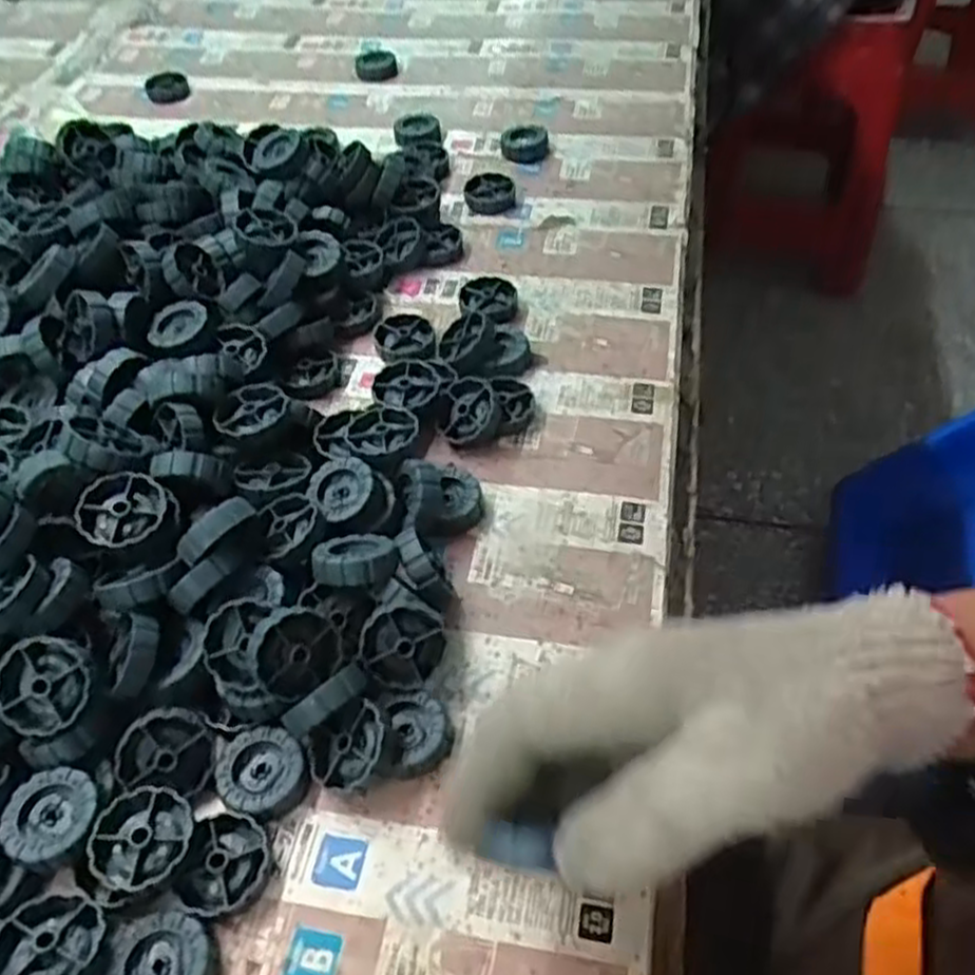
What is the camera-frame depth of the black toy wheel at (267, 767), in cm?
36.6
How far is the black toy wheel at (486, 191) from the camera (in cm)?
62.7
